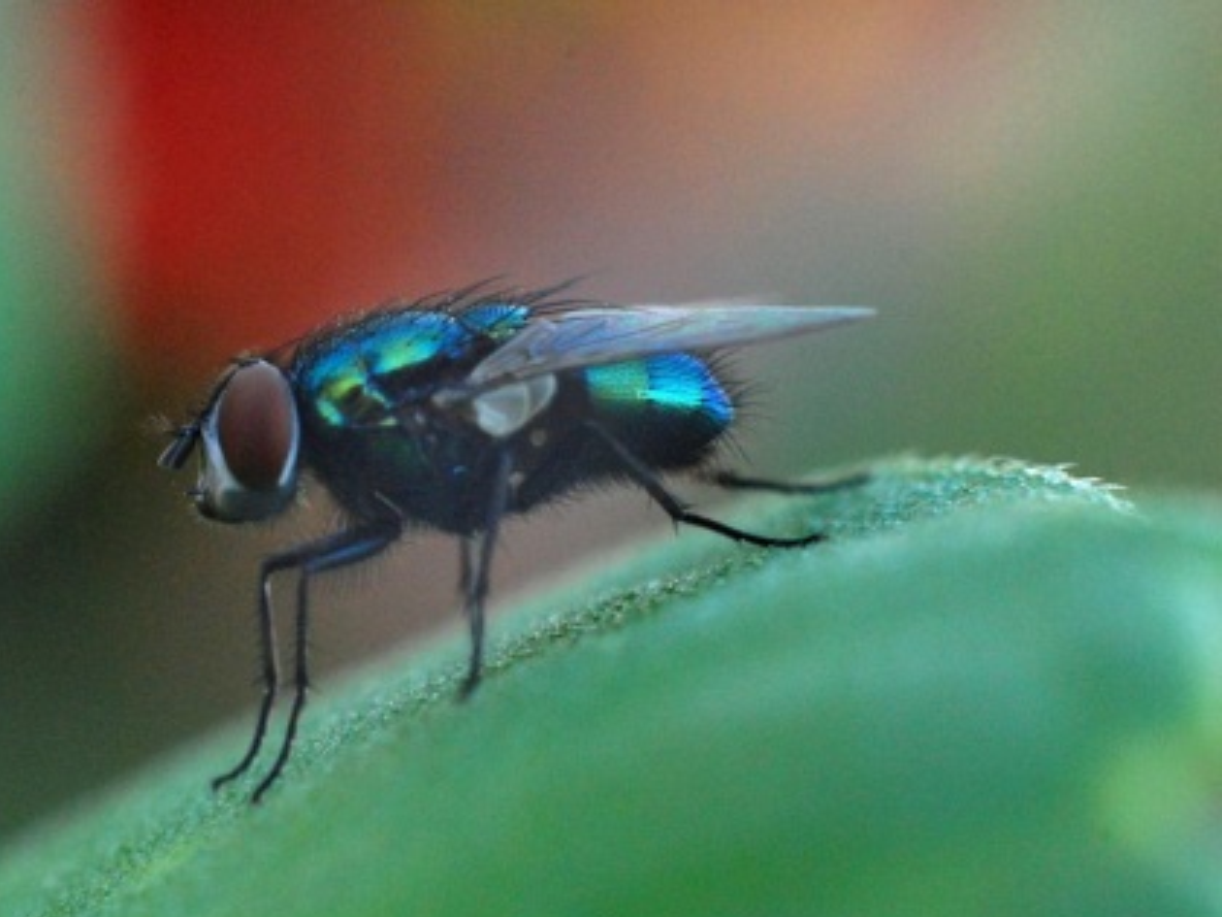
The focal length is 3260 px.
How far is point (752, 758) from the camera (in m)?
0.033
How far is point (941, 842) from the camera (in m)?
0.032
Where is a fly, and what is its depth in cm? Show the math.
Location: (469, 435)
Endpoints: (202, 510), (871, 312)
Span in the image = √((871 - 202)² + (510 - 312)²) = 698 px
Physical span ≈ 1.1 cm
Depth = focal length × physical span / span in the image = 3260 × 1.1 / 698 = 5.1 cm
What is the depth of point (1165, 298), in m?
0.067
